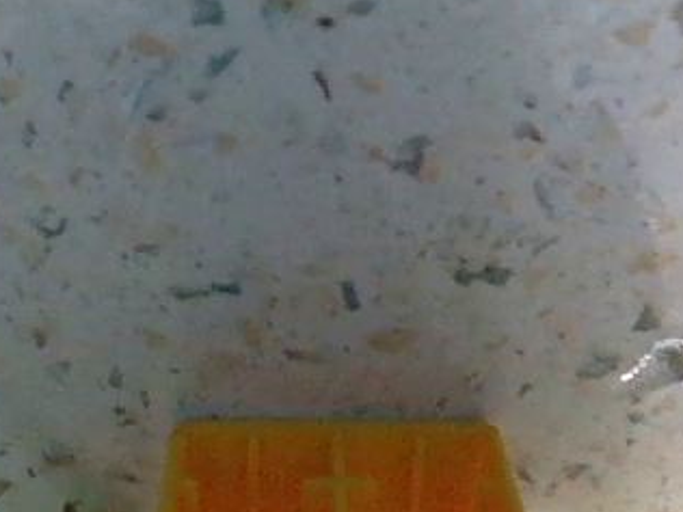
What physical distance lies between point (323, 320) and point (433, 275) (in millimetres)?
11

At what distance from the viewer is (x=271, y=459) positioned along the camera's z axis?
7.7cm

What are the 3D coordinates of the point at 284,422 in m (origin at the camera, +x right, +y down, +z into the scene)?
(-0.006, 0.016, 0.081)

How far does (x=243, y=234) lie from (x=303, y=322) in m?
0.010

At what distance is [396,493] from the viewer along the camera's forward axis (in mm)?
74

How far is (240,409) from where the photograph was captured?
80mm

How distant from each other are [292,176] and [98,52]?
1.8 cm

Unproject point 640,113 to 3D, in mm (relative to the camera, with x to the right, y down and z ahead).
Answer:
(24, -11, 68)

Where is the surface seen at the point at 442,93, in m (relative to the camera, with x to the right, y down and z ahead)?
(0.008, -0.013, 0.066)

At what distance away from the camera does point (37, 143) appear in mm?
67

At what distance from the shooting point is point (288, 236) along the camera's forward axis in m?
0.072

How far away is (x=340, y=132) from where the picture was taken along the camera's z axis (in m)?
0.068

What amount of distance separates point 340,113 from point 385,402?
0.029 metres

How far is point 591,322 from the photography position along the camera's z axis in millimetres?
77

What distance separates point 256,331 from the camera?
3.00 inches

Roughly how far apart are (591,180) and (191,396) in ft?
0.135

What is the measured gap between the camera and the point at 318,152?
0.224 ft
